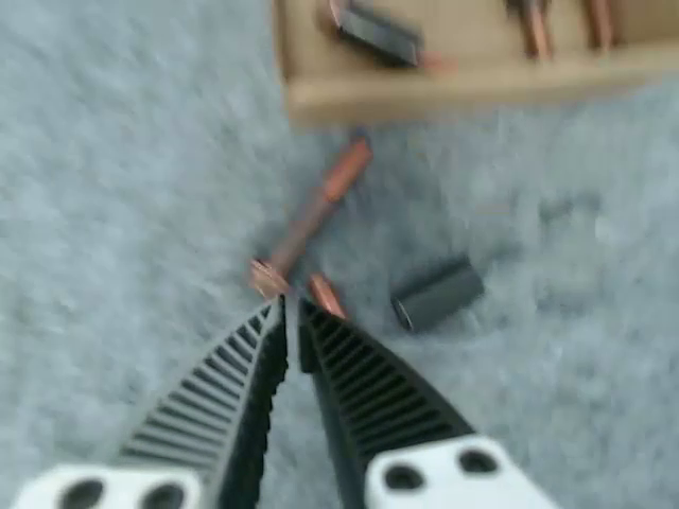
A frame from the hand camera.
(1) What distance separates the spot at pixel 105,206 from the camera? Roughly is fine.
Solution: around 0.20 m
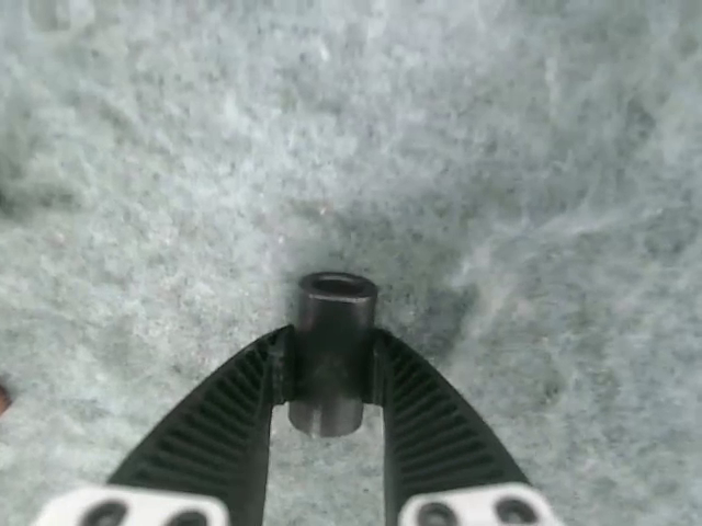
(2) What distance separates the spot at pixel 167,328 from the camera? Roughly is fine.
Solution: around 0.12 m
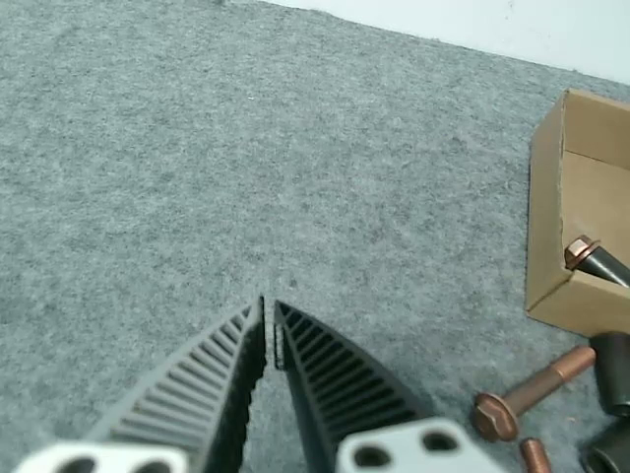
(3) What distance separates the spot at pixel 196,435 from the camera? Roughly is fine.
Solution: around 0.08 m
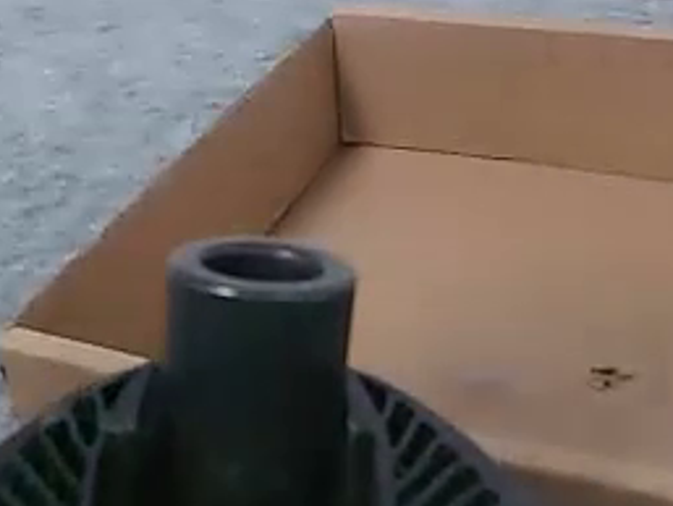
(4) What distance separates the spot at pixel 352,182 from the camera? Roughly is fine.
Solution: around 0.31 m
